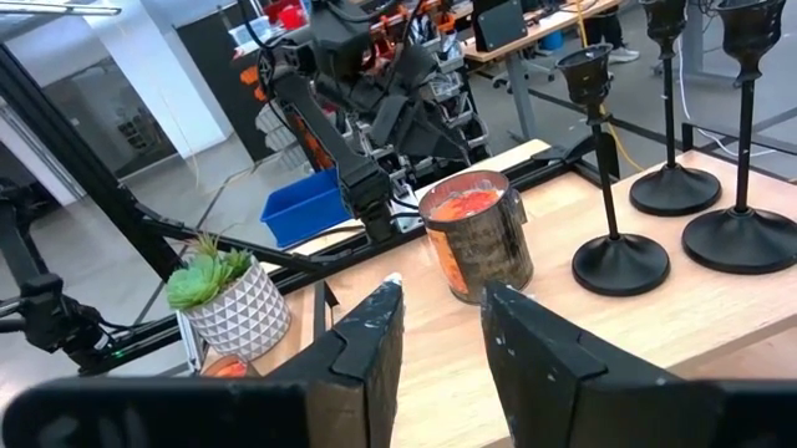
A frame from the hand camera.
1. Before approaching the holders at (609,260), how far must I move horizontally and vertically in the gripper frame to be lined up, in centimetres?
14.7 right, 7.4 down
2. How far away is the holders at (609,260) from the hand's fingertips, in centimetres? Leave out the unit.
24.3
